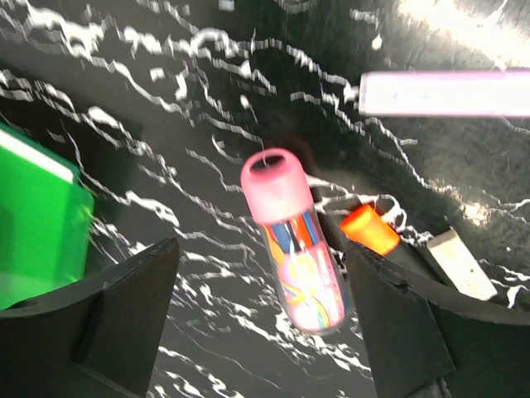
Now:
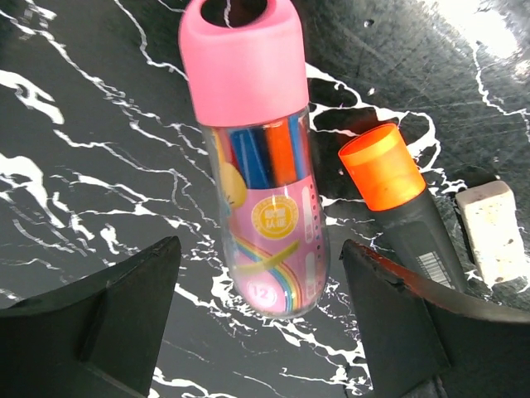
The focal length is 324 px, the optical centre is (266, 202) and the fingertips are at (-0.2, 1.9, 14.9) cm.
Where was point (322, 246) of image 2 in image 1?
[337, 285]
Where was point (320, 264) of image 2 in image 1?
[338, 297]
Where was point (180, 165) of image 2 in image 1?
[246, 241]
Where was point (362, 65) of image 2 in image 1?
[344, 174]
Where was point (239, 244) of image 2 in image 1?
[286, 287]
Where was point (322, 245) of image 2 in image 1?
[337, 284]
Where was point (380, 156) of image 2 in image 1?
[364, 225]
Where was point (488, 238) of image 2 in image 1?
[455, 269]
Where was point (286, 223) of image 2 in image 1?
[311, 272]
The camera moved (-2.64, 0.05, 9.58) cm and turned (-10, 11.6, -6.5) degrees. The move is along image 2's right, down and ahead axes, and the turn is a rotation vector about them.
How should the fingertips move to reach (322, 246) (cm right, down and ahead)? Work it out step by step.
In image 1: (337, 285)
Lens distortion: small
Without the rotation = (337, 285) rotated by (10, -11.6, 6.5) degrees = (263, 229)
Shift in x = 263 − 322 = -59 px
Pixels from centre = 263 − 266 = -3 px
Depth = (focal length × move right − pixels from centre × move ahead) ÷ shift = (324 × (-2.64) − (-3) × 9.58) ÷ (-59) = (-855.36 − (-28.74)) ÷ (-59) = -826.62 ÷ (-59) = 14.0 cm
Right of the camera = (x − centre x) × depth ÷ focal length = (322 − 266) × 14.0 ÷ 324 = 2.4 cm
Down from the camera = (y − centre y) × depth ÷ focal length = (246 − 202) × 14.0 ÷ 324 = 1.9 cm
Offset = (right, down, depth) − fingertips = (2.4, 1.9, 14.0) − (-0.2, 1.9, 14.9) = (2.6, 0.0, -0.9) cm
If I closed now, would that point be between the fingertips? maybe
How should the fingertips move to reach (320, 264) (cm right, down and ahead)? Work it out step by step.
In image 1: (338, 297)
Lens distortion: small
Without the rotation = (338, 297) rotated by (10, -11.6, 6.5) degrees = (262, 240)
Shift in x = 262 − 320 = -58 px
Pixels from centre = 262 − 266 = -4 px
Depth = (focal length × move right − pixels from centre × move ahead) ÷ shift = (324 × (-2.64) − (-4) × 9.58) ÷ (-58) = (-855.36 − (-38.32)) ÷ (-58) = -817.04 ÷ (-58) = 14.1 cm
Right of the camera = (x − centre x) × depth ÷ focal length = (320 − 266) × 14.1 ÷ 324 = 2.4 cm
Down from the camera = (y − centre y) × depth ÷ focal length = (264 − 202) × 14.1 ÷ 324 = 2.7 cm
Offset = (right, down, depth) − fingertips = (2.4, 2.7, 14.1) − (-0.2, 1.9, 14.9) = (2.6, 0.8, -0.8) cm
If I closed now, would that point be between the fingertips? maybe
